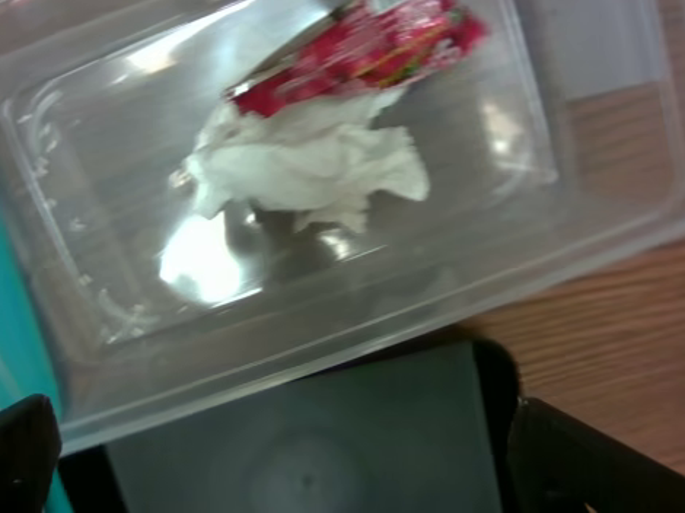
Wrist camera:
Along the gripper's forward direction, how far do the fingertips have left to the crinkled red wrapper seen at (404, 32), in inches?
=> 7.6 inches.
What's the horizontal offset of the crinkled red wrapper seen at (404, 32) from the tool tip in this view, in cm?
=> Right: 6.1 centimetres.
